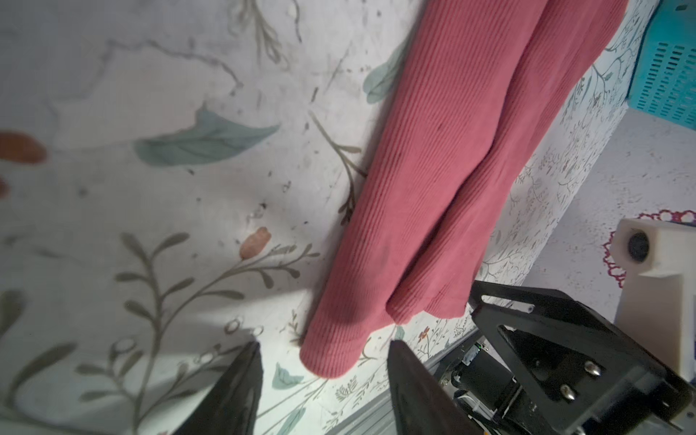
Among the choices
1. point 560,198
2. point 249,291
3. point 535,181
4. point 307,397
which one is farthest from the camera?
point 560,198

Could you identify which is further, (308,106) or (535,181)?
(535,181)

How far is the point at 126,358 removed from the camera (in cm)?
6.6

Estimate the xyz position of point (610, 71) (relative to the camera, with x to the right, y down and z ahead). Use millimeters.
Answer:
(286, -136, 247)

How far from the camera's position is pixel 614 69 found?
25.1cm

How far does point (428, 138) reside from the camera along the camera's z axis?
9.2 centimetres

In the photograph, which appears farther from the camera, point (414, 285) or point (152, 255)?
point (414, 285)

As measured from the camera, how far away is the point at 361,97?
0.263ft

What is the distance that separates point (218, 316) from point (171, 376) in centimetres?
2.1

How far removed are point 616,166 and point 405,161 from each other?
0.674m

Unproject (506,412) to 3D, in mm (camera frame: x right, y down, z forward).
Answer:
(246, 253, 334)

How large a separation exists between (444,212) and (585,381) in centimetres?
14.1

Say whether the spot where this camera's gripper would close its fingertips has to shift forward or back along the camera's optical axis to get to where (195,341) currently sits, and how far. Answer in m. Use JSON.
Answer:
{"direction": "back", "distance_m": 0.018}

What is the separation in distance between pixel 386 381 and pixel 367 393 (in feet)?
0.085

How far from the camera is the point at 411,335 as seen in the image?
0.195 metres

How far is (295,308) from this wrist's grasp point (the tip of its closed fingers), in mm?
21

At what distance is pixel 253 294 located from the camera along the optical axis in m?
0.083

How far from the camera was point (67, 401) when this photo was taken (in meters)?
0.061

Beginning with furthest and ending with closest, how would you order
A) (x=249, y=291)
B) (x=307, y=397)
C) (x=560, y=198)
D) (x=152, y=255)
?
(x=560, y=198) > (x=307, y=397) > (x=249, y=291) > (x=152, y=255)

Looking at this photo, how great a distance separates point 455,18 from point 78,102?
10.2cm

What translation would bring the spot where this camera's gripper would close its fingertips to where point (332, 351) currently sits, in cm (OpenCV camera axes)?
(0.2, 0.4, 1.1)

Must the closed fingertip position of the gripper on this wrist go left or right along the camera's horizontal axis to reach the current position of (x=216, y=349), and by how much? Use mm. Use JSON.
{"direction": "left", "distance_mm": 37}

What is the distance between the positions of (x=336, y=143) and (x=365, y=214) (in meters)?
0.028

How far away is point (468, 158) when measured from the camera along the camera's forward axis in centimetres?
10.9

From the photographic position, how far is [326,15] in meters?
0.064

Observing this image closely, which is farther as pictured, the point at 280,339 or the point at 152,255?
the point at 280,339

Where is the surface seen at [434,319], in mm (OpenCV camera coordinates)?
(93, 86, 214)
